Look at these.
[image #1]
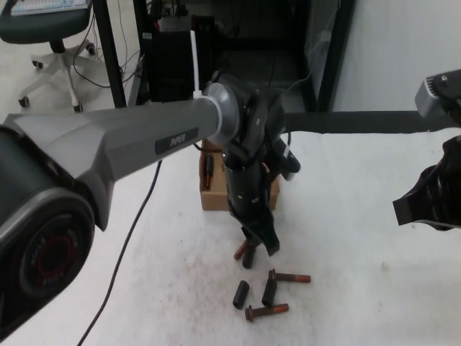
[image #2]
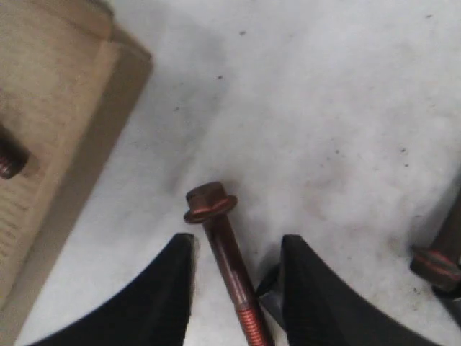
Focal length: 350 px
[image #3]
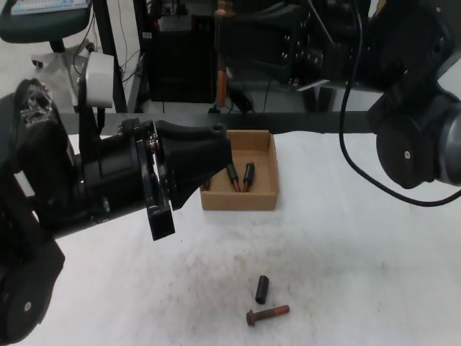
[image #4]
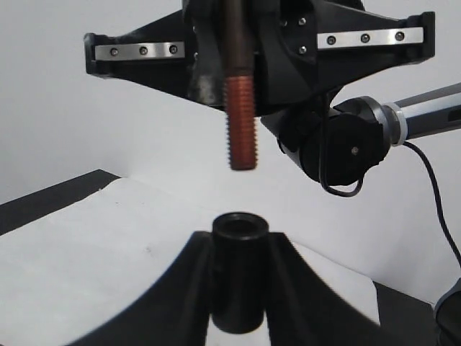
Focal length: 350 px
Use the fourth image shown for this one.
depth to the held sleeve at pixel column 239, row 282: 4.1 in
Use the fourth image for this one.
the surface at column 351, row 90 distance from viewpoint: 24.4 in
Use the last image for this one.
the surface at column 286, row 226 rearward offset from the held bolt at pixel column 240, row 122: 25.4 in
